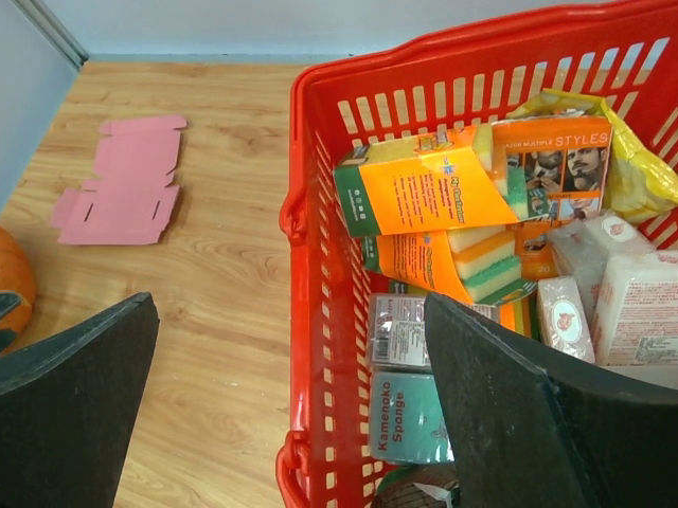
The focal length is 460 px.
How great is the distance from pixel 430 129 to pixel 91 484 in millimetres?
397

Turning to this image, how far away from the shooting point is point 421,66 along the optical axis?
368 mm

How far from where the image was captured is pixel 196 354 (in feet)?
1.815

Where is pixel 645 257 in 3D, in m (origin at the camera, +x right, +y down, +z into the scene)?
(0.223, 0.003, 0.357)

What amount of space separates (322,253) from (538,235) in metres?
0.228

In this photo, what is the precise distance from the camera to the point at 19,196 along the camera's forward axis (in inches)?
28.50

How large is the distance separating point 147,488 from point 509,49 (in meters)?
0.566

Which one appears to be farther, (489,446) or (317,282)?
(317,282)

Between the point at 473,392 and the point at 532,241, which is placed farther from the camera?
the point at 532,241

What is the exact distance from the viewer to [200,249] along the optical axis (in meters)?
0.613

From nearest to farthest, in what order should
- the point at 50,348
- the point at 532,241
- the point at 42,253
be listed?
the point at 50,348 → the point at 532,241 → the point at 42,253

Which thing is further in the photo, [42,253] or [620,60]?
[42,253]

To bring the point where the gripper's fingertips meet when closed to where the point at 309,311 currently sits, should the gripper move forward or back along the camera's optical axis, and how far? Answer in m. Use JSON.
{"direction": "forward", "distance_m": 0.154}

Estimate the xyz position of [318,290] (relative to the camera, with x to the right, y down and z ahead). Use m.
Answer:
(-0.015, 0.026, 0.323)

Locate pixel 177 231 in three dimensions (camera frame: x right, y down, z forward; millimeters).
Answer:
(-232, -33, 632)

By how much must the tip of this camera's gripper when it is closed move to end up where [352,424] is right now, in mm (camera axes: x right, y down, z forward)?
(32, 114, 205)

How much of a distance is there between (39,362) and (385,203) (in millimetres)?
326

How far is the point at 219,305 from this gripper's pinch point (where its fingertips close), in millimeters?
448

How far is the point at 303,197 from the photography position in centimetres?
32.9

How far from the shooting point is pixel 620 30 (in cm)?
35.2

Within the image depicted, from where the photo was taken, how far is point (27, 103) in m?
0.784

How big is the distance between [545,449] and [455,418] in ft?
0.145

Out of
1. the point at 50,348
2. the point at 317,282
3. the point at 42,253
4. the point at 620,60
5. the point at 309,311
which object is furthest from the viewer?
the point at 42,253

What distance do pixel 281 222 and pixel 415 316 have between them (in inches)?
6.32

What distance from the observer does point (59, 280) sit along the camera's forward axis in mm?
637

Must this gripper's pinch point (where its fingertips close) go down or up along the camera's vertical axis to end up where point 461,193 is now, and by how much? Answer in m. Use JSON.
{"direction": "up", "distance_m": 0.064}

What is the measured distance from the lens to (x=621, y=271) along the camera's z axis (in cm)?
35.5
